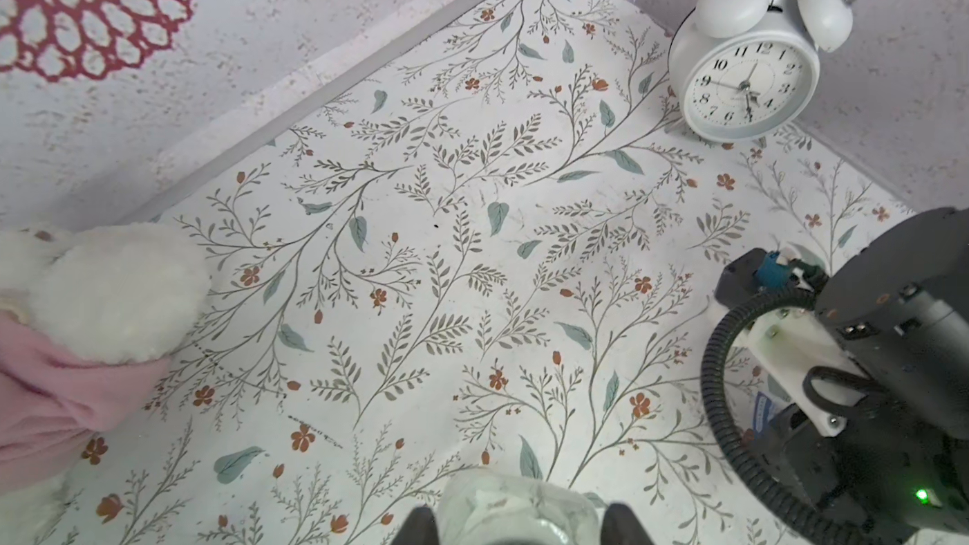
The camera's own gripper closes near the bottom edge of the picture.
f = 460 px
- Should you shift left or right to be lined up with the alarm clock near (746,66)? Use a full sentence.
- Relative to my fingers, the alarm clock near (746,66) is on my right.
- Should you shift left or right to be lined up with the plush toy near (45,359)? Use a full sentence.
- Relative to my fingers, the plush toy near (45,359) is on my left.
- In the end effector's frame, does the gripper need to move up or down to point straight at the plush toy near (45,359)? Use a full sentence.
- To aim directly at the plush toy near (45,359), the end effector must shift, in its own frame, down.
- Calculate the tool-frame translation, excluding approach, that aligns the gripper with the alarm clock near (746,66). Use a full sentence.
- Aligning the claw with the alarm clock near (746,66) in gripper coordinates takes 0.172 meters to the right and 0.054 meters up.
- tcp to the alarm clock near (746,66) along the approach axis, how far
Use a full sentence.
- In the gripper's forward direction, the gap from the tips to the alarm clock near (746,66) measures 0.327 meters.
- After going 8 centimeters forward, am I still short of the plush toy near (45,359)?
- yes
